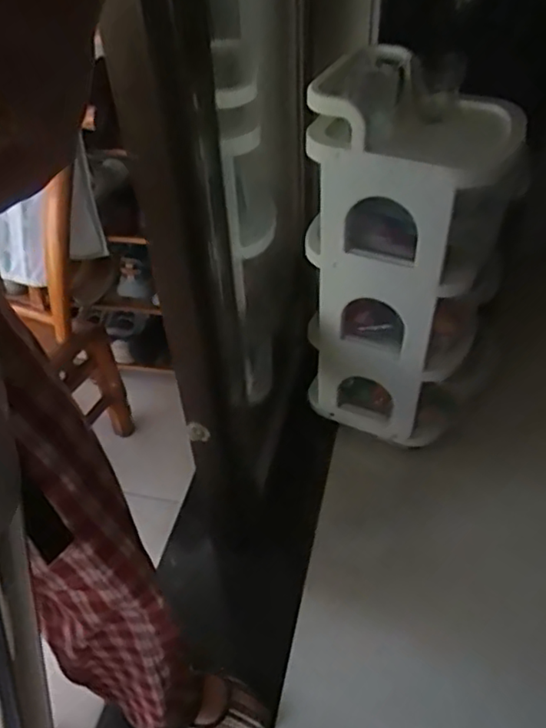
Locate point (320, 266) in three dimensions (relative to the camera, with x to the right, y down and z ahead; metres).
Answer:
(0.084, -0.172, 1.085)

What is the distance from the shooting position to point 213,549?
1341 millimetres

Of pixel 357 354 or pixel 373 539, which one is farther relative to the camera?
pixel 373 539

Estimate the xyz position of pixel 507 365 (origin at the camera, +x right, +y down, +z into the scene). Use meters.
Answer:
(0.603, 0.005, 1.574)

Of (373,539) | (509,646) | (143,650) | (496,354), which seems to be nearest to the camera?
(143,650)

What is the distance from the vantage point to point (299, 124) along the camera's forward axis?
1079 millimetres

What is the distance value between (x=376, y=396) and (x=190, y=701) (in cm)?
68.2

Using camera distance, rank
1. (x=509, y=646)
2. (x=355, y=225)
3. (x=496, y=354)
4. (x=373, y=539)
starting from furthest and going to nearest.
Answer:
(x=496, y=354)
(x=373, y=539)
(x=509, y=646)
(x=355, y=225)

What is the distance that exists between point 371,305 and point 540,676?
741 millimetres

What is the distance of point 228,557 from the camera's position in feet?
4.335

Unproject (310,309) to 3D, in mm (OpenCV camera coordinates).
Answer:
(80, -117, 1309)

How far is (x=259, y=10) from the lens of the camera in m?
1.040

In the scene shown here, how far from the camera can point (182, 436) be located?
1.346 metres

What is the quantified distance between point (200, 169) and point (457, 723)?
0.984 meters

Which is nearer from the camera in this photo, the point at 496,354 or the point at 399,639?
the point at 399,639

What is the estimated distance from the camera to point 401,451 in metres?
1.378

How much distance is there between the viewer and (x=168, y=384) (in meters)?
1.380

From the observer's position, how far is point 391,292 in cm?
106.4

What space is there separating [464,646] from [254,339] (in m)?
0.732

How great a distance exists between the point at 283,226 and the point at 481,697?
95.5 cm

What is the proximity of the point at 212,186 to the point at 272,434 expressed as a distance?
29.03 inches

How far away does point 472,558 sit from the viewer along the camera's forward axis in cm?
126.4

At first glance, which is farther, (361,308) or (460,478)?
(460,478)
